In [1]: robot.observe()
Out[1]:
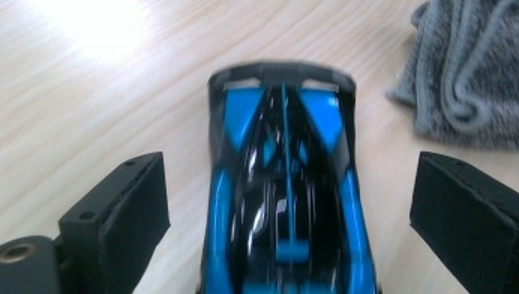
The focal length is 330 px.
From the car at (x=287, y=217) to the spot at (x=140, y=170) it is 60 millimeters.
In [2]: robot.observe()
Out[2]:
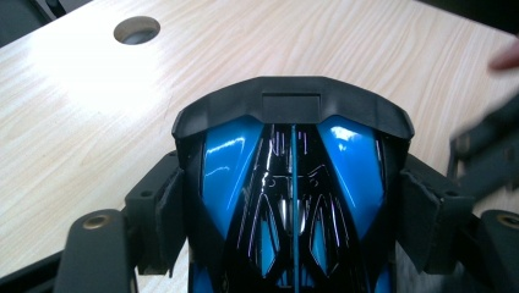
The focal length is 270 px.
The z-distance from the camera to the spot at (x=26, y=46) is 270 millimeters.
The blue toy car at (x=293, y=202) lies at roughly 73 millimeters from the camera.
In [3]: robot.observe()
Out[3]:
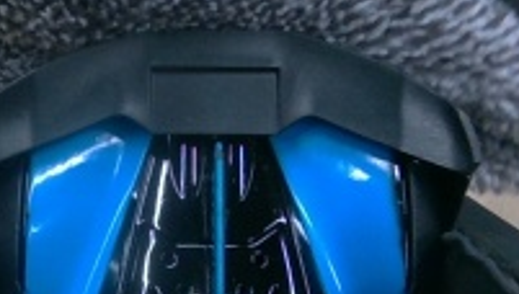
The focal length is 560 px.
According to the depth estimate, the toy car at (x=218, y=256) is 76 millimeters from the camera.
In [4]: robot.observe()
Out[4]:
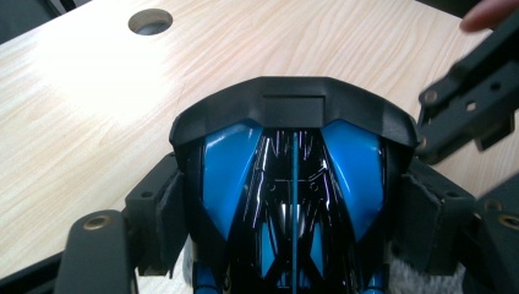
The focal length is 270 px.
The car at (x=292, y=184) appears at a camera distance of 75 millimeters.
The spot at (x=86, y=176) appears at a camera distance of 203 millimeters.
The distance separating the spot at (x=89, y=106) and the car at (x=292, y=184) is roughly 233 millimeters.
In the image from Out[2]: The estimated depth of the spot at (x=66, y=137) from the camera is 217 millimeters.
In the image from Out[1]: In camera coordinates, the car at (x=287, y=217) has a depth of 121 millimeters.
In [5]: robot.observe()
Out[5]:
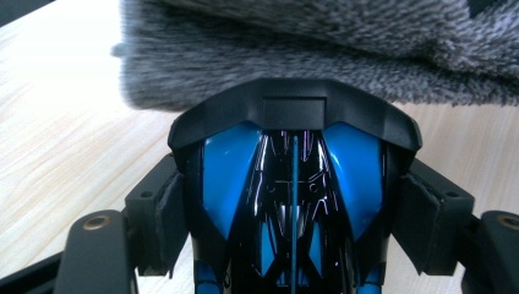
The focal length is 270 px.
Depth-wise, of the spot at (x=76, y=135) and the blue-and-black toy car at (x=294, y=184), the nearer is the blue-and-black toy car at (x=294, y=184).
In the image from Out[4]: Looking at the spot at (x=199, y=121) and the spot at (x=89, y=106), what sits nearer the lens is the spot at (x=199, y=121).
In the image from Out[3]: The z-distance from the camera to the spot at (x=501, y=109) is 83 millimeters.
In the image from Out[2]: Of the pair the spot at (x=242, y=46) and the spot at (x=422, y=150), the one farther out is the spot at (x=242, y=46).
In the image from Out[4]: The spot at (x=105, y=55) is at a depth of 270 millimeters.
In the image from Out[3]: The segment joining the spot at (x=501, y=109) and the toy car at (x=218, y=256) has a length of 43 millimeters.
